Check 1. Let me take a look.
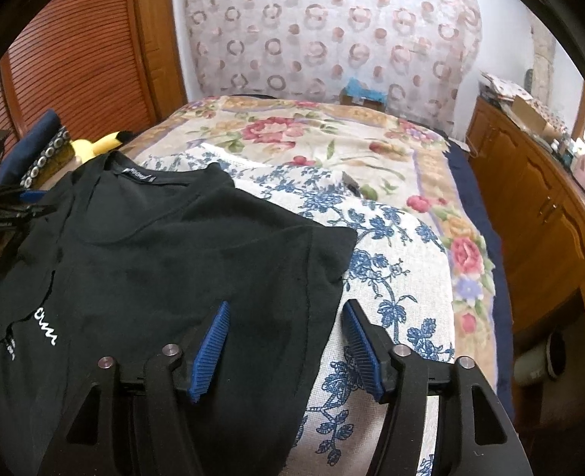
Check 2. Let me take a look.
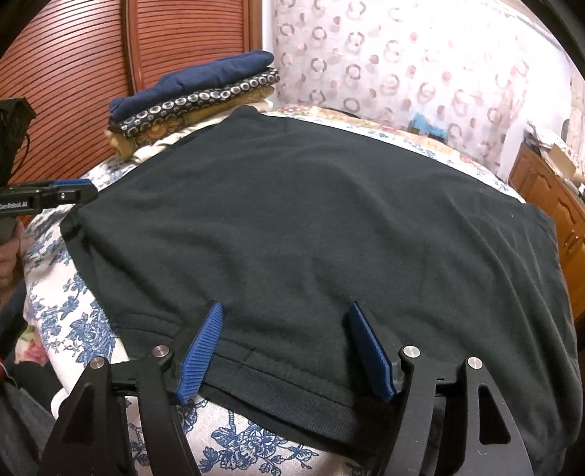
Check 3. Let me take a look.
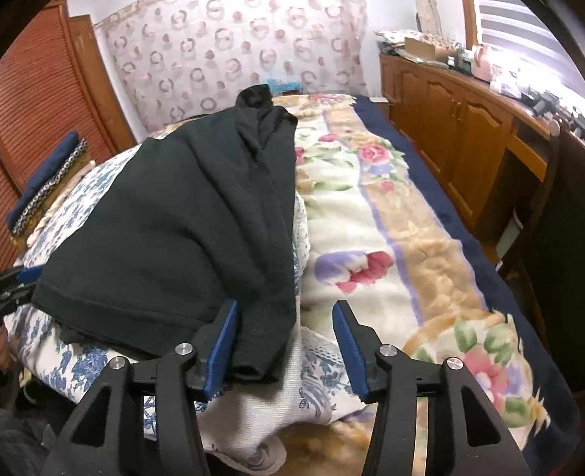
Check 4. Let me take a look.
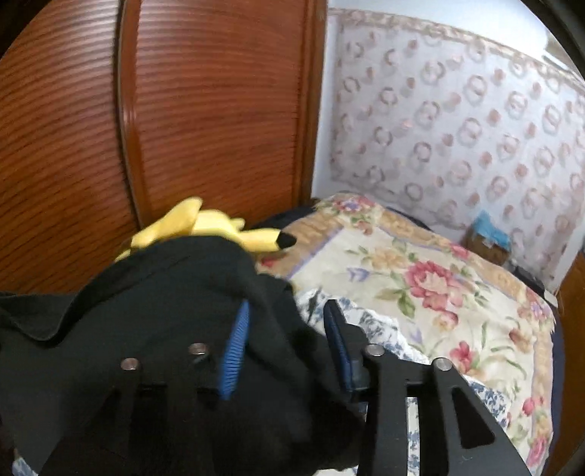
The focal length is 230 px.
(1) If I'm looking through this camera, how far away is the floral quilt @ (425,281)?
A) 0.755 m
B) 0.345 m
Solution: A
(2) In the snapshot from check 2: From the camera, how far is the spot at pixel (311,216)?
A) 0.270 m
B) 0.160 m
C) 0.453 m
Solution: B
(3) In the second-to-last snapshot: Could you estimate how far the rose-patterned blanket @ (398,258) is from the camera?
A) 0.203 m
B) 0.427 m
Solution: B
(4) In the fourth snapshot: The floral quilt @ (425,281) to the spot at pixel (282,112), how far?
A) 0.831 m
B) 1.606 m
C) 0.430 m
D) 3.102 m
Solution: A
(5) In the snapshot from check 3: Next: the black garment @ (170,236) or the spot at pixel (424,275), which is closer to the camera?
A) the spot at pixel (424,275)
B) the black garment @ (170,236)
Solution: B
